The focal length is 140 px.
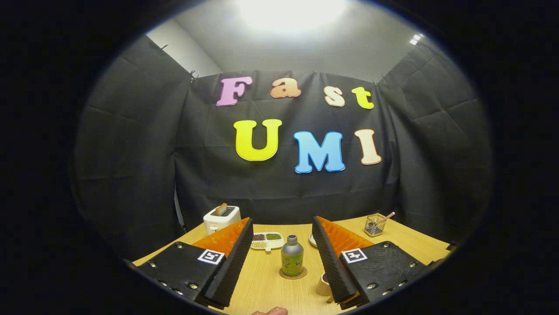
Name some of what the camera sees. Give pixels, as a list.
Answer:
- wooden table (266, 284)
- small plate (312, 239)

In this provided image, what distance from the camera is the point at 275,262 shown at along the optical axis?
0.39m

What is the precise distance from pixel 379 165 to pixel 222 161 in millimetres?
1098

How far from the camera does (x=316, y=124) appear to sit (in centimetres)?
92.4

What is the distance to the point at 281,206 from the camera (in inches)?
32.80

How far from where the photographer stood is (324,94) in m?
0.96

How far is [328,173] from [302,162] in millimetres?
186

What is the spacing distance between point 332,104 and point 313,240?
1.01 m

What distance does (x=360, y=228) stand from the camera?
0.60m

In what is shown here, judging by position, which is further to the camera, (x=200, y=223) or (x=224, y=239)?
(x=200, y=223)

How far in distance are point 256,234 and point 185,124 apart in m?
0.99

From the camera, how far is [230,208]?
64.4 cm

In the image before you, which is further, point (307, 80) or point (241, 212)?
point (307, 80)

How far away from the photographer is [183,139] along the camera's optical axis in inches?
33.25

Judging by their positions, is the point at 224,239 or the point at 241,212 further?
the point at 241,212

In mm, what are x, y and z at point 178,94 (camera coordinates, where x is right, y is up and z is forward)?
(-849, 637, 783)

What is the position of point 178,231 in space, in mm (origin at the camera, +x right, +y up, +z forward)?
(-786, -581, 729)

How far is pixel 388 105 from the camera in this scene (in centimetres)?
94.6
